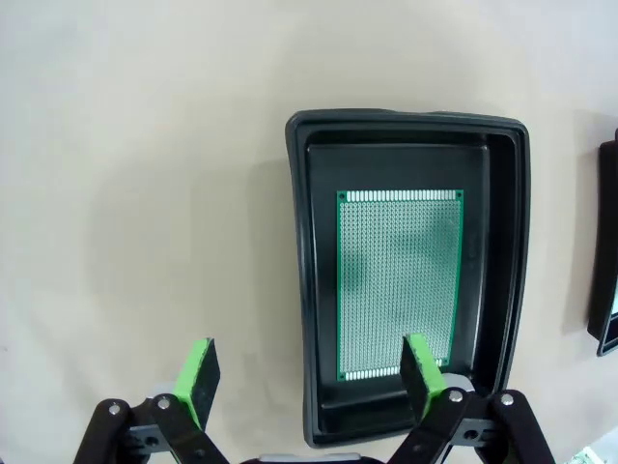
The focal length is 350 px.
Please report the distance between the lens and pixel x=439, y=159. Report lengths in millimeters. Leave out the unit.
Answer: 194
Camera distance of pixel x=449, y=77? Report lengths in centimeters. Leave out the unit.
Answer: 18.8
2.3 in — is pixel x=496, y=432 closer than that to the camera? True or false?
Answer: false
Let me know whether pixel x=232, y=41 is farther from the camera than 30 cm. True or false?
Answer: false
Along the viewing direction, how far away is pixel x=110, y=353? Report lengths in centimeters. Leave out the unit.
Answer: 19.3
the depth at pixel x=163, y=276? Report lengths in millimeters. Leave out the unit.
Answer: 189
